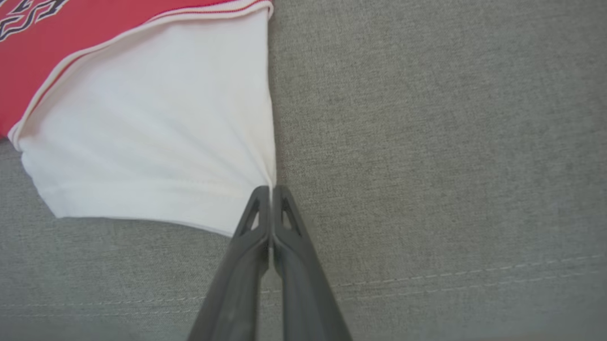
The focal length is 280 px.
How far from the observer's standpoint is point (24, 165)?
0.458 ft

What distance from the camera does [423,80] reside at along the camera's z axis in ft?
0.441

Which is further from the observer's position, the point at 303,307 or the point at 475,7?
the point at 475,7

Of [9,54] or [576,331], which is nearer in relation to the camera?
[576,331]

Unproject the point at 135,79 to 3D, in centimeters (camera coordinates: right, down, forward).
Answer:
(-9.2, -5.0, 14.2)

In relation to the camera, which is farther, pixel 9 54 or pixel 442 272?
pixel 9 54

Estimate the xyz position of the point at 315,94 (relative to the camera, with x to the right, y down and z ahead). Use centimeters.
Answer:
(0.5, -3.8, 13.8)

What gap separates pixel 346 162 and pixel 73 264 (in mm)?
154

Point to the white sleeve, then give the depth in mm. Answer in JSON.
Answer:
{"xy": [156, 132], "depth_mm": 136}

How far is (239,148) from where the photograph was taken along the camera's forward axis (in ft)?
0.428

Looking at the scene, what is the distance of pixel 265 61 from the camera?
13.9 centimetres

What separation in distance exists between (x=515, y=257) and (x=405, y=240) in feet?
0.150

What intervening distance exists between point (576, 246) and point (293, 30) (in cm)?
16.3

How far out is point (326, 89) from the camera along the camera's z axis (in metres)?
0.138

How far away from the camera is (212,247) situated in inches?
5.27

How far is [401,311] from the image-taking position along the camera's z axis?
12.5 cm

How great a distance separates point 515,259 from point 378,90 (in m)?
0.094

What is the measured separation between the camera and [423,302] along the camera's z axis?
0.408 ft
